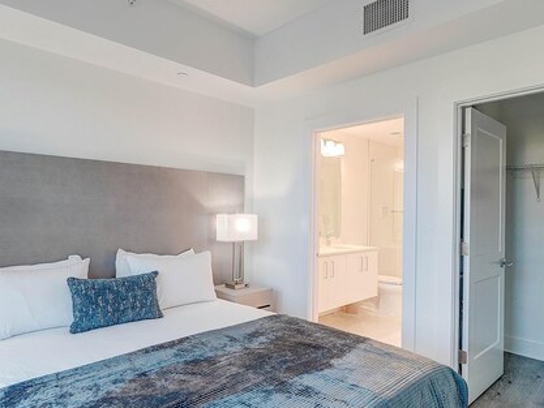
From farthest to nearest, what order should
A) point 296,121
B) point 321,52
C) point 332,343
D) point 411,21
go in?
point 296,121, point 321,52, point 411,21, point 332,343

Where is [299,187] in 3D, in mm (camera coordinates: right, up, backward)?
(255, 161, -3754)

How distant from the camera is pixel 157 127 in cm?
329

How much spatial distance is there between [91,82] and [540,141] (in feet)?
13.3

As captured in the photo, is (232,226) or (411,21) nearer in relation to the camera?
(411,21)

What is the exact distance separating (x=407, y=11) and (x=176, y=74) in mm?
1762

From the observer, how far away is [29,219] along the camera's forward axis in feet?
8.00

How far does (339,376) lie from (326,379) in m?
0.08

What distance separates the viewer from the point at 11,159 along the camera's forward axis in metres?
2.38

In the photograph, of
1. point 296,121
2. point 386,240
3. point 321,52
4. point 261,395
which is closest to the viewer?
point 261,395

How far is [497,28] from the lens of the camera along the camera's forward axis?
2505mm

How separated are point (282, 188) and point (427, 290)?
65.4 inches

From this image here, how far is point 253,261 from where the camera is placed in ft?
13.5

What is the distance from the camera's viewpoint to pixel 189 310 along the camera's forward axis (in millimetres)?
2712

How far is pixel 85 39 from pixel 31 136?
0.76 meters

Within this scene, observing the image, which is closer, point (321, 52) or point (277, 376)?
point (277, 376)

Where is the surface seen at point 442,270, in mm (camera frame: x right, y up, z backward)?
(1216, -484, -2817)

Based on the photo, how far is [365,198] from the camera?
5.60 meters

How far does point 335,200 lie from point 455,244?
238 centimetres

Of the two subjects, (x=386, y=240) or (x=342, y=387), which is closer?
(x=342, y=387)

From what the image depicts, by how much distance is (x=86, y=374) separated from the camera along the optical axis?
1579 mm

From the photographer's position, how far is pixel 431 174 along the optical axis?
2907mm

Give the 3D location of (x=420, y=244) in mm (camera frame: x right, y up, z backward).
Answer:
(1105, -310, -2940)
